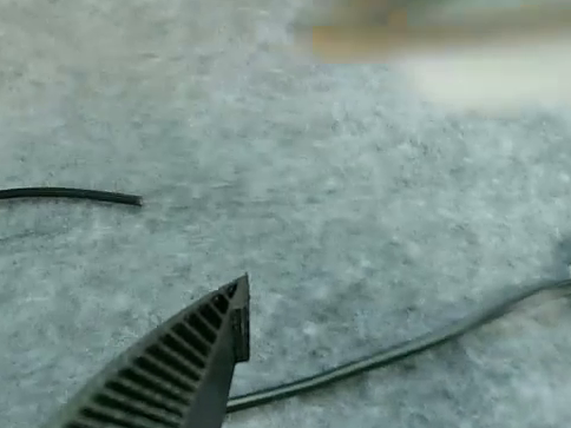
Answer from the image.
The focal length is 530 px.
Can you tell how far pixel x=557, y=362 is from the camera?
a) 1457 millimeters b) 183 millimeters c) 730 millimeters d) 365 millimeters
b

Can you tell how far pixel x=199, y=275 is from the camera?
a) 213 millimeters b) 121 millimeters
a

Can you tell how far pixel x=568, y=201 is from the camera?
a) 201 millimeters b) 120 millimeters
a

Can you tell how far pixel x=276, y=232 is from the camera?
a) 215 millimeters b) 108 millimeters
a

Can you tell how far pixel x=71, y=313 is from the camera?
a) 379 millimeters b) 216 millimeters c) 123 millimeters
b

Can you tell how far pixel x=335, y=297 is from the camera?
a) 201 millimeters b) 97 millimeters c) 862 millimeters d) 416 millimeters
a

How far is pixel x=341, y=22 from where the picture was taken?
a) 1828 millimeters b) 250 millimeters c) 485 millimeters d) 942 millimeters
b

